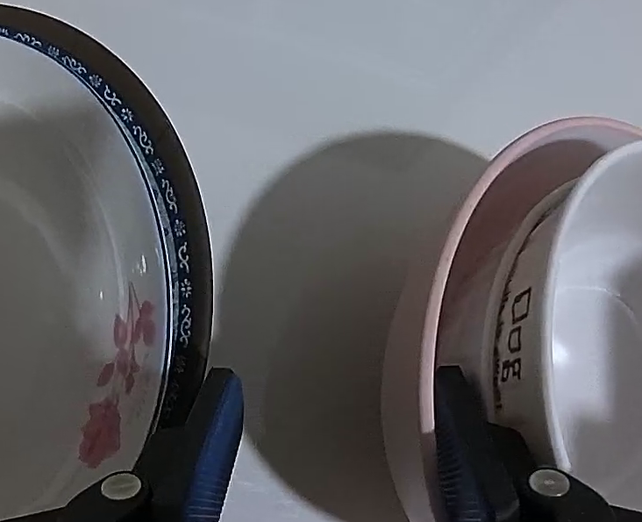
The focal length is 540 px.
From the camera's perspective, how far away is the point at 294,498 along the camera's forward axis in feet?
0.544

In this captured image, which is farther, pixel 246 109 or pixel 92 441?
pixel 246 109

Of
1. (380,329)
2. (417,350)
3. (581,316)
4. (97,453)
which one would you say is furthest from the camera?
(380,329)

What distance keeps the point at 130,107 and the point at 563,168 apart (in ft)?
0.416

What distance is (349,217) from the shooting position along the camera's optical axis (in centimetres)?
19.9

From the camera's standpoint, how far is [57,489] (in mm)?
131

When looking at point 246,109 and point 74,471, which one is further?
point 246,109

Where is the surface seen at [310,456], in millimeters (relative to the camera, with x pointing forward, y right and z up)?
(172, -4, -65)

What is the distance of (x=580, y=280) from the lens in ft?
0.529

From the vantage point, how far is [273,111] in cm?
20.2

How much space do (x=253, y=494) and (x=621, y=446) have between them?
0.413 feet

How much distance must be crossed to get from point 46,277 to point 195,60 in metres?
0.102

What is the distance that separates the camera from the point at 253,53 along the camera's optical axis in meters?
0.207

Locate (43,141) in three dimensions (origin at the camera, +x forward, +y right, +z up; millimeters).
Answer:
(148, -86, 36)

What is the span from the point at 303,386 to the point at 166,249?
6.9cm

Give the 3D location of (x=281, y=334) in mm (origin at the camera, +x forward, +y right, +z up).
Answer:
(180, -13, -25)

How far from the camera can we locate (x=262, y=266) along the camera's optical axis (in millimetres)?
185

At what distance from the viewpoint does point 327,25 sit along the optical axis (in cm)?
22.2

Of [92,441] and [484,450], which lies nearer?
[484,450]

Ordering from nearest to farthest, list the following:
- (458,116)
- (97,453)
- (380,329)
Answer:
1. (97,453)
2. (380,329)
3. (458,116)

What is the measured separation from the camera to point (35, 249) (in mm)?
157

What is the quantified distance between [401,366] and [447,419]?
0.82 inches

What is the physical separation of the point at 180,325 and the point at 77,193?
0.055 meters
